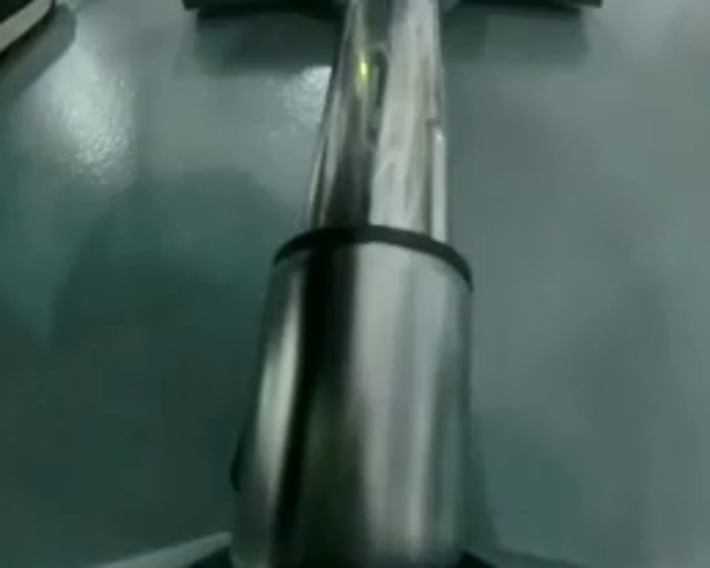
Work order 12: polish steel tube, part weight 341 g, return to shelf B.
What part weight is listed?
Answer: 341 g
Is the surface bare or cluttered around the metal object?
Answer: mostly bare
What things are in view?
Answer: a shiny metal cylinder with a narrower tube, a smooth surface, dark-edged objects at the top
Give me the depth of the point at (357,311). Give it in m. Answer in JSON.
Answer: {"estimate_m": 0.082}
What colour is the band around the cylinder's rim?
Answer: The band is black.
